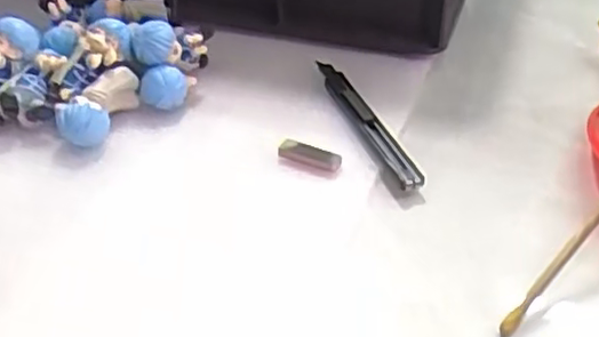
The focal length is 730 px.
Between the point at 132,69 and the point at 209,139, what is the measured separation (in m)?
0.071

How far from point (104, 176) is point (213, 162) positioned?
0.061 m

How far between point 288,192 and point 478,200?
107 millimetres

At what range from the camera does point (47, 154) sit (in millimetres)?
448

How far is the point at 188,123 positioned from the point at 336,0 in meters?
0.139

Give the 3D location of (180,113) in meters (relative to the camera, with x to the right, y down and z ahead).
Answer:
(-0.073, -0.034, 0.467)

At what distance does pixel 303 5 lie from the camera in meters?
0.517

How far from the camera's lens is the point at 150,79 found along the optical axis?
0.461 metres

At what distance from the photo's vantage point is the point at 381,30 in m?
0.513

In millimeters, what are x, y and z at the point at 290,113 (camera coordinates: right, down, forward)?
(-4, -34, 456)

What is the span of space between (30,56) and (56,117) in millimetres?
56

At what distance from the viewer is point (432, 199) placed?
0.401 metres

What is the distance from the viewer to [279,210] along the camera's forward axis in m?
0.411

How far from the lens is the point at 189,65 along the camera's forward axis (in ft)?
1.603

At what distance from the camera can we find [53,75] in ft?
1.531

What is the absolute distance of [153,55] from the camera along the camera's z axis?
0.463m

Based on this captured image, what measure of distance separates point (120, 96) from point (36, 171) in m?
0.067

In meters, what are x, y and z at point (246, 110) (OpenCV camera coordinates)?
(-0.032, -0.037, 0.464)
